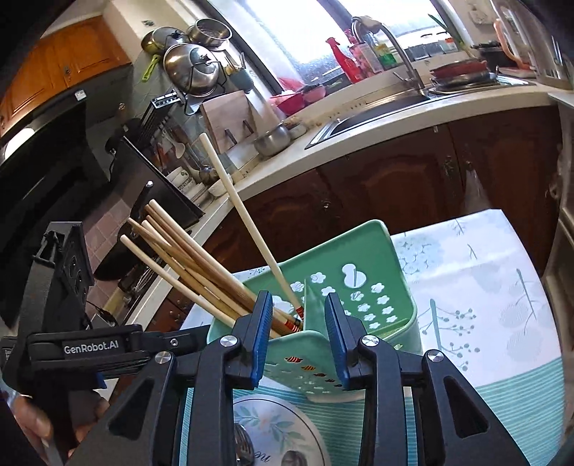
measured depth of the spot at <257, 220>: 73.6 cm
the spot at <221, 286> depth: 13.1 cm
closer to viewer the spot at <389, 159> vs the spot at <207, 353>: The spot at <207, 353>
